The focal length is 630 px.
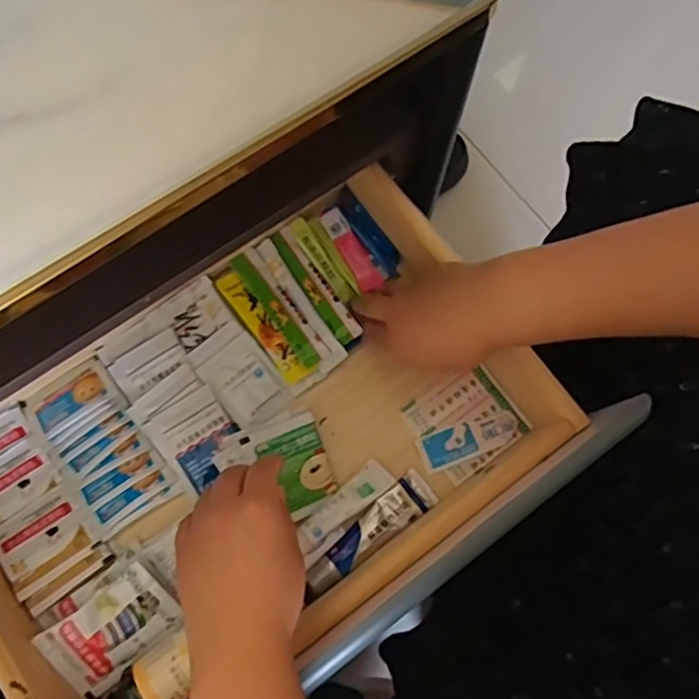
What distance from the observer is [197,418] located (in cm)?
48.3

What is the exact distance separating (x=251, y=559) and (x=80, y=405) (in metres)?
0.218

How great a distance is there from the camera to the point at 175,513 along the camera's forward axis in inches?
19.06

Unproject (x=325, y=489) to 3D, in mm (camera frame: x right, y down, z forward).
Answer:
(-19, 108, 485)

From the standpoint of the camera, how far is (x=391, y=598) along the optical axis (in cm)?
42.4

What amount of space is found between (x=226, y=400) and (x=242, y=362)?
0.108 feet

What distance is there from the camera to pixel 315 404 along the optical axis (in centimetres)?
50.4

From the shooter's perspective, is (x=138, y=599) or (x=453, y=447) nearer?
(x=138, y=599)

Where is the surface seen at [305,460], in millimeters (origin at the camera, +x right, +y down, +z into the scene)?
(-35, 86, 487)

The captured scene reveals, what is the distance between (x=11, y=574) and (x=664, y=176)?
54.2 cm

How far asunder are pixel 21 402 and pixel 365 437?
0.892 feet

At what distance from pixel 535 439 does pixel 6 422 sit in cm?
39.7

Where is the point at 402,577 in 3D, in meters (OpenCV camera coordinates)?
(0.036, 0.156, 0.429)

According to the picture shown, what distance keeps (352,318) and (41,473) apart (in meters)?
0.266

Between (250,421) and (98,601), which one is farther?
(250,421)

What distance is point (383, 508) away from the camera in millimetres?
478

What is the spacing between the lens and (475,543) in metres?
0.440

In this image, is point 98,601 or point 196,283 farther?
point 196,283

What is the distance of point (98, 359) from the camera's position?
0.502 m

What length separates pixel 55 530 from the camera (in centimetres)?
46.2

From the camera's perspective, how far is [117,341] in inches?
19.90
